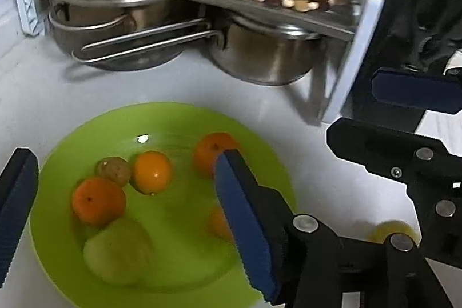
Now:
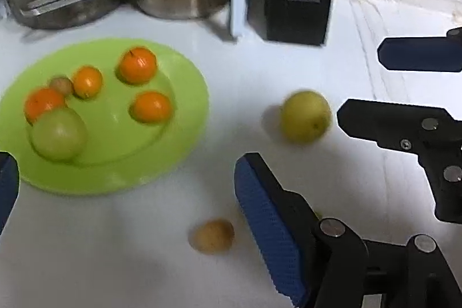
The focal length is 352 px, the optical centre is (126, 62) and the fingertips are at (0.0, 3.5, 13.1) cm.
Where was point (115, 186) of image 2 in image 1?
out of view
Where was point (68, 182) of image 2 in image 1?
out of view
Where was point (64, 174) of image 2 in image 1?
[116, 301]
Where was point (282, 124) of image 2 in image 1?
[371, 232]
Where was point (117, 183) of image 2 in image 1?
out of view
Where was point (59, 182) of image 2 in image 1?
out of view
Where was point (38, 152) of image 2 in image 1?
[88, 271]
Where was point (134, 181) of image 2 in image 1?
out of view
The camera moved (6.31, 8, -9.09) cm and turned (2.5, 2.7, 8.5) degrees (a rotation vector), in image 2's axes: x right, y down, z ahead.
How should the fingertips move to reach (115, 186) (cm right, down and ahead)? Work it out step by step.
In image 1: out of view, so can't triangulate
Estimated depth ~ 27.0 cm
Right of the camera ~ -0.9 cm
Down from the camera ~ 9.9 cm
Offset = (right, down, depth) - fingertips = (-0.9, 9.9, 27.0) - (0.0, 3.5, 13.1) = (-0.9, 6.4, 13.9) cm
Between the fingers? no
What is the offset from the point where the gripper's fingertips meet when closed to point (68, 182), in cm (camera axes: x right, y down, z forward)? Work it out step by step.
In image 1: out of view, so can't triangulate
Estimated depth ~ 27.9 cm
Right of the camera ~ -4.9 cm
Down from the camera ~ 10.0 cm
Offset = (right, down, depth) - fingertips = (-4.9, 10.0, 27.9) - (0.0, 3.5, 13.1) = (-4.9, 6.5, 14.8) cm
Between the fingers? no
